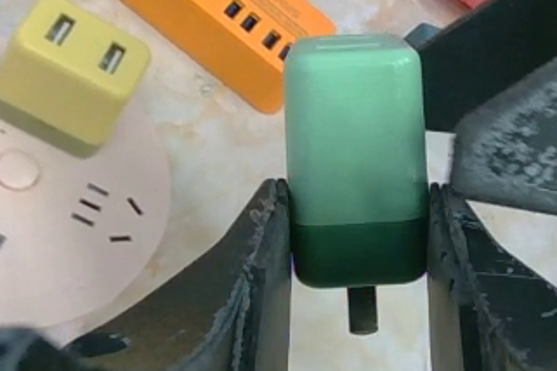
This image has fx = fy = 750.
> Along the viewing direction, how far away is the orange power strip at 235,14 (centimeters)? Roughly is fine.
35 cm
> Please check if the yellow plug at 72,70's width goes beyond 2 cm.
yes
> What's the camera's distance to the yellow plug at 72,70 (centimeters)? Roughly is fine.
23 cm
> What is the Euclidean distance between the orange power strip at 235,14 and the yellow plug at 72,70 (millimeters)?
123 mm
